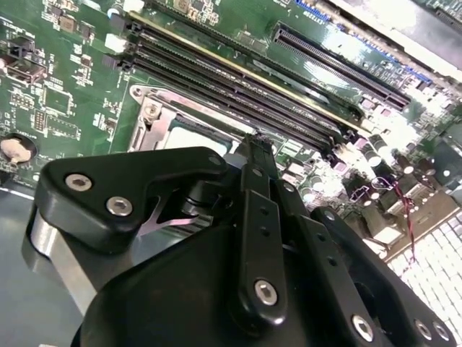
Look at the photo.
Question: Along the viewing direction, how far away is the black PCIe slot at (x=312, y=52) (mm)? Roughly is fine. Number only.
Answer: 150

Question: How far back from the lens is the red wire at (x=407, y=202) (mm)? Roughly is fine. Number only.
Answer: 204

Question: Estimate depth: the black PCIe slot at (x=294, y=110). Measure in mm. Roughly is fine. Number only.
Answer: 180

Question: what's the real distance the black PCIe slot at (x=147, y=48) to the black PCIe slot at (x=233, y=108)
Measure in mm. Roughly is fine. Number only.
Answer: 59

